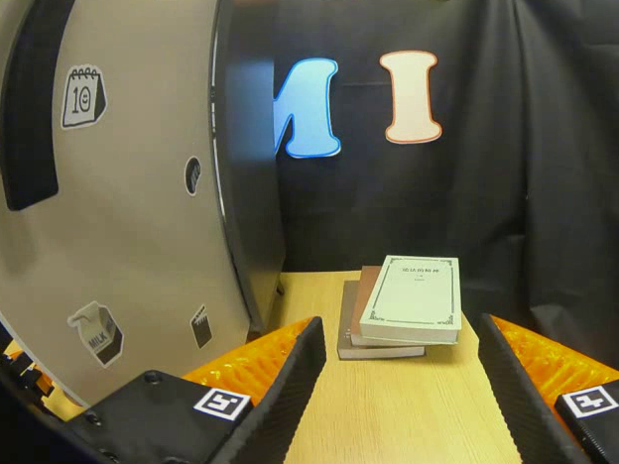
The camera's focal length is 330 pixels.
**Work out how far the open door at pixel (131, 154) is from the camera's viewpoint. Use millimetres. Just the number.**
217

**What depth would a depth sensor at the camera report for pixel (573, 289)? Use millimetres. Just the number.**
552

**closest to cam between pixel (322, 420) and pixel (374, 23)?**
pixel (322, 420)

